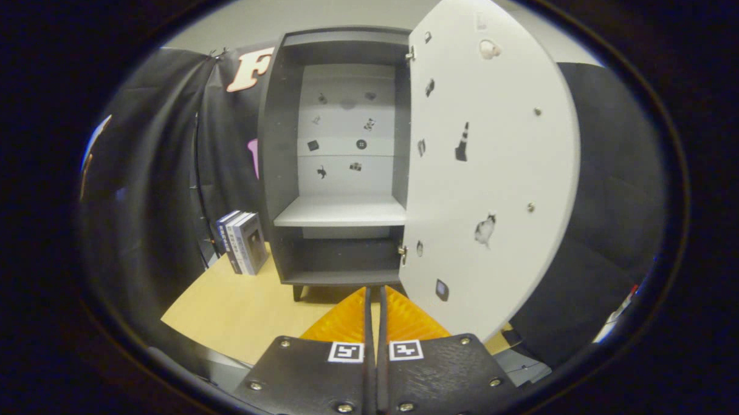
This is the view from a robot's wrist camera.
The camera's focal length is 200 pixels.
How far away does the point at (423, 248) sit from the point where this was shot? No need to be exact. Tell me briefly.
Approximately 37 cm.
How far away does the point at (300, 290) sit from the point where this was shot? No need to be exact. Tell me briefly.
Approximately 57 cm.
How far away does the point at (233, 249) sit from the point where this was shot? No need to be exact. Tell me briefly.
Approximately 60 cm.
How far away does the point at (406, 145) sit from the point where this was shot? No need to be exact. Tell me briefly.
Approximately 51 cm.
How far away does the point at (315, 95) sit from the point where this was shot? No need to be exact. Tell me briefly.
Approximately 60 cm.
